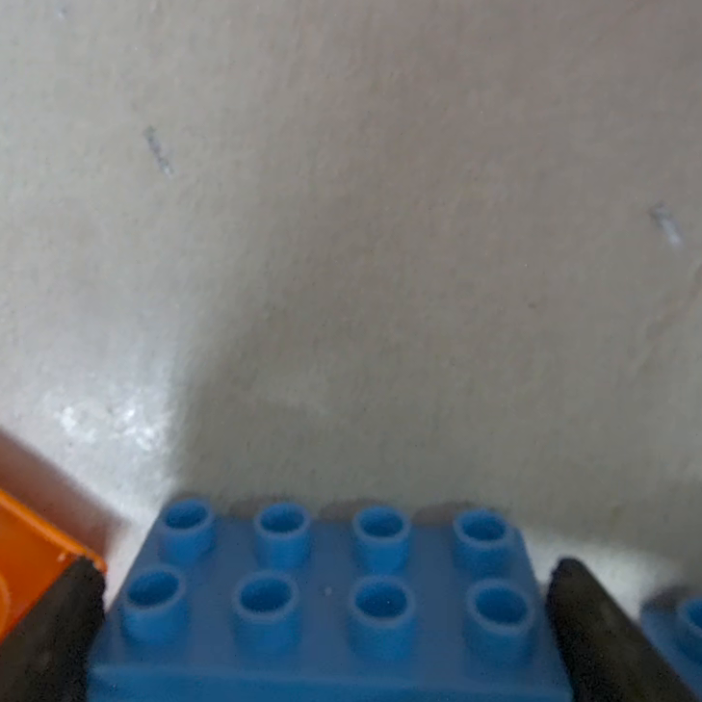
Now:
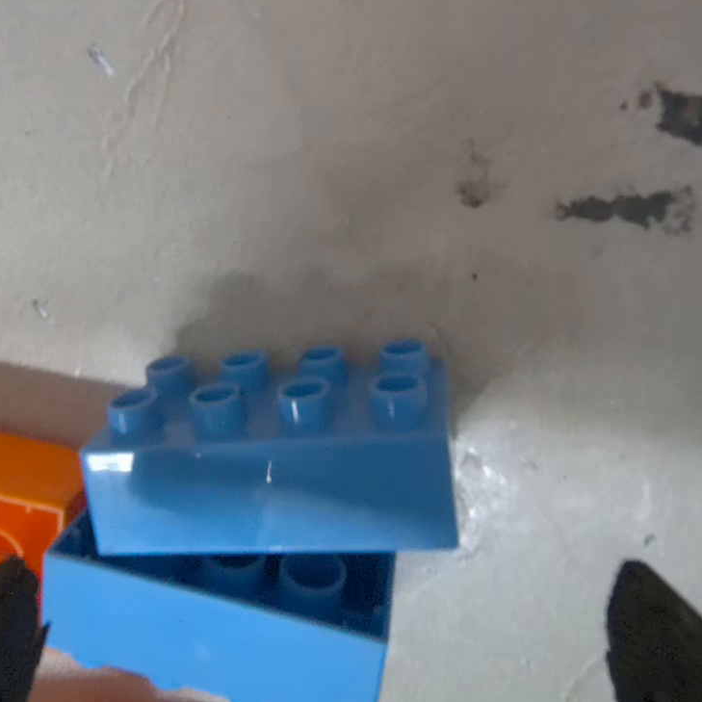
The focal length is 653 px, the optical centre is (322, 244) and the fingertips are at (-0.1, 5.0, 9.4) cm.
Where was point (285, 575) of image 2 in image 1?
out of view
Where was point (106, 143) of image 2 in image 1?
[646, 328]
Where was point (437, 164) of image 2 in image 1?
out of view
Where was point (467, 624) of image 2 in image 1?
out of view
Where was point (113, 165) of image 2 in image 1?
[649, 355]
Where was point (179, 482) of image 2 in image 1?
out of view
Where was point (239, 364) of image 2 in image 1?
out of view
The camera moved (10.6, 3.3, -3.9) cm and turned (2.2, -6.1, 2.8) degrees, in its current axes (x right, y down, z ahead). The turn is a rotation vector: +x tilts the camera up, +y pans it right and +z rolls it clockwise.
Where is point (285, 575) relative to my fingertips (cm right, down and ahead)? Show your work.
Match in image 1: out of view, so can't triangulate
Estimated depth: about 12.2 cm
Right of the camera: about -0.7 cm
Down from the camera: about 5.8 cm
From the fingertips = (right, down, depth) - fingertips = (-0.7, 5.8, 12.2) - (-0.1, 5.0, 9.4) = (-0.6, 0.8, 2.8) cm
Between the fingers? no
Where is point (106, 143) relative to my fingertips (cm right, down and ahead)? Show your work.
Match in image 1: (646, 328)
Lens distortion: small
With the camera's turn undone = (646, 328) rotated by (-2.2, 6.1, -2.8) degrees = (745, 341)
Parallax in x = 745 - 106 = 639 px
Pixels from centre = 745 - 322 = 423 px
Depth = (focal length * move right - pixels from centre * move ahead) / parallax = (653 * 10.6 - 423 * (-3.9)) / 639 = (6921.8 - (-1649.7)) / 639 = 8571.5 / 639 = 13.4 cm
Right of the camera: about -4.4 cm
Down from the camera: about -1.9 cm
From the fingertips = (right, down, depth) - fingertips = (-4.4, -1.9, 13.4) - (-0.1, 5.0, 9.4) = (-4.3, -6.9, 4.0) cm
Between the fingers? no
